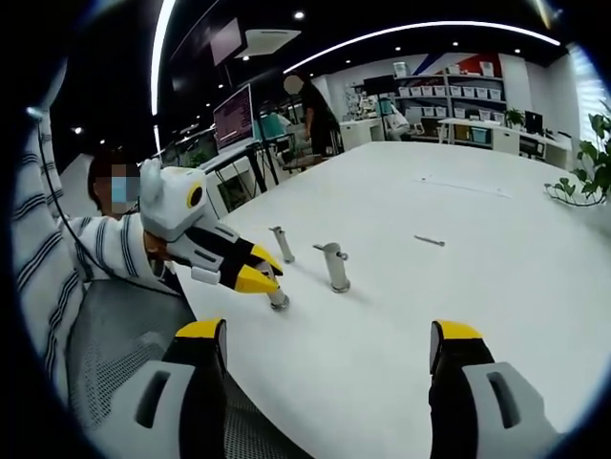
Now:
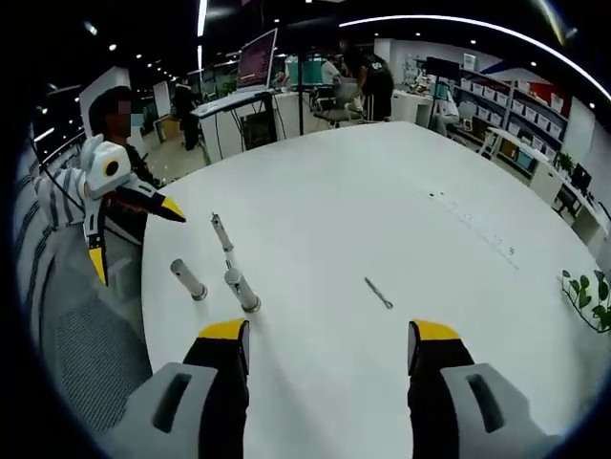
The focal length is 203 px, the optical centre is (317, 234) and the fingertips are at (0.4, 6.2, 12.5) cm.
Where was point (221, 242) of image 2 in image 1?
[283, 254]
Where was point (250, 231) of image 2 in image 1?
[300, 245]
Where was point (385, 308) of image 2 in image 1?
[439, 246]
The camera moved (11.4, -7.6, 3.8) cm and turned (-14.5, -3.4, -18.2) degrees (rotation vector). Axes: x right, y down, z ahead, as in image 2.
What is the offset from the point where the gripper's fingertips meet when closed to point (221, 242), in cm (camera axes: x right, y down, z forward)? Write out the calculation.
Same point in image 1: (283, 254)
Lens distortion: too large to triangulate
Depth by eye ≈ 27.9 cm
Right of the camera ≈ -14.3 cm
Down from the camera ≈ 1.2 cm
Offset = (right, down, depth) - fingertips = (-14.3, 1.2, 27.9) - (0.4, 6.2, 12.5) = (-14.7, -5.0, 15.4) cm
If I closed now, would that point be between the fingertips? no
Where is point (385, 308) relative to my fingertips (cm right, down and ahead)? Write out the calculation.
Same point in image 1: (439, 246)
Lens distortion: large, but it has little effect on this depth
Without the rotation = (439, 246) rotated by (14.5, 3.4, 18.2) degrees = (453, 236)
Parallax in y = 236 - 308 = -72 px
Pixels from centre = 236 - 234 = 2 px
Depth = (focal length * move down - pixels from centre * move ahead) / parallax = (203 * (-7.6) - 2 * 3.8) / (-72) = (-1542.8 - 7.6) / (-72) = -1550.4 / (-72) = 21.5 cm
Right of the camera ≈ 7.8 cm
Down from the camera ≈ 8.6 cm
Offset = (right, down, depth) - fingertips = (7.8, 8.6, 21.5) - (0.4, 6.2, 12.5) = (7.4, 2.4, 9.0) cm
If I closed now, would that point be between the fingertips? no
